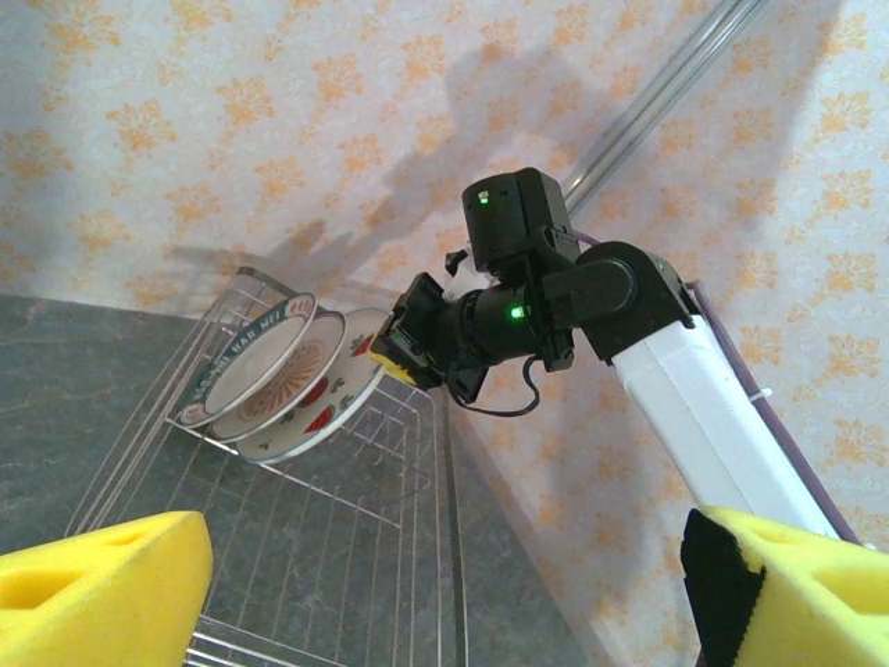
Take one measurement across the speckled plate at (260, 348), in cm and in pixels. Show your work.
Physical span: about 17.3 cm
Edges: (191, 426), (308, 293)
Span in pixels = sqrt((308 - 191)^2 + (426 - 293)^2) = 177 px
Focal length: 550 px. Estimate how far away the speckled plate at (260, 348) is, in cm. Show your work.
Distance = focal length * physical span / span in pixels = 550 * 17.3 / 177 = 53.8 cm
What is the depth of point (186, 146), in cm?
52.6
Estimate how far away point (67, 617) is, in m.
0.06
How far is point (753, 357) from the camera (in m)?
0.66
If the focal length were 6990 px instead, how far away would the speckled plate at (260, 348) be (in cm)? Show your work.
Distance = focal length * physical span / span in pixels = 6990 * 17.3 / 177 = 683.2 cm
